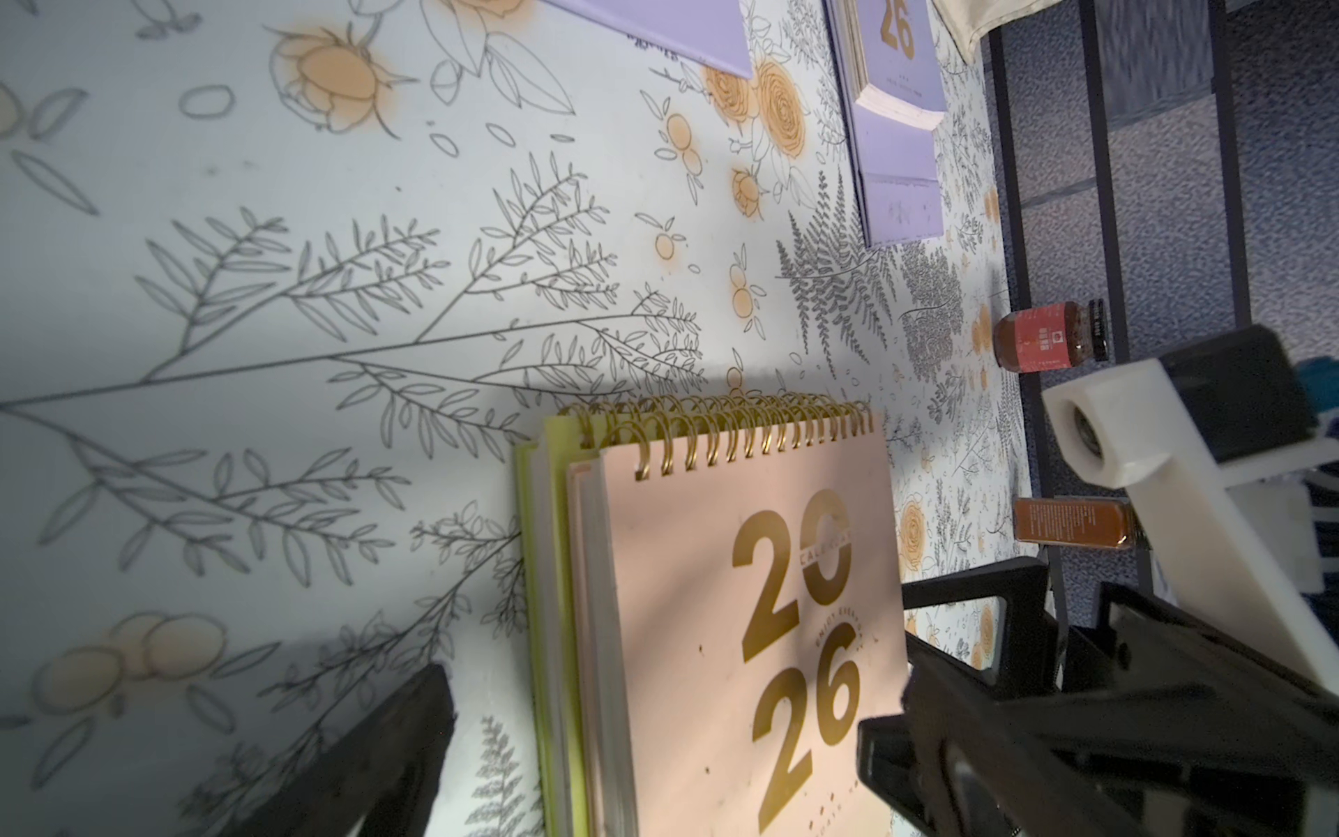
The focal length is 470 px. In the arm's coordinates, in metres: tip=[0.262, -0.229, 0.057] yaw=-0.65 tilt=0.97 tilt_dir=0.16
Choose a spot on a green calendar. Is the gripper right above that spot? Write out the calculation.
Green calendar: pixel (531, 581)
Spot straight below the gripper: (646, 670)
Offset right in the image ≈ -0.014 m
Offset up in the image ≈ 0.016 m
Image right, in the arm's axes = (cos(yaw), sin(yaw)) = (cos(-0.65), sin(-0.65)) = (0.796, -0.605)
Image up, in the arm's axes = (-sin(yaw), cos(yaw)) = (0.605, 0.796)
Move = offset right · image right + offset up · image up = -0.014 · (0.796, -0.605) + 0.016 · (0.605, 0.796) = (-0.001, 0.021) m
Target = tip + move = (0.262, -0.229) + (-0.001, 0.021) = (0.261, -0.208) m
Distance to move = √((-0.001)² + 0.021²) = 0.021 m
Lined up (within 0.02 m)? 0.021 ≥ 0.02, so no
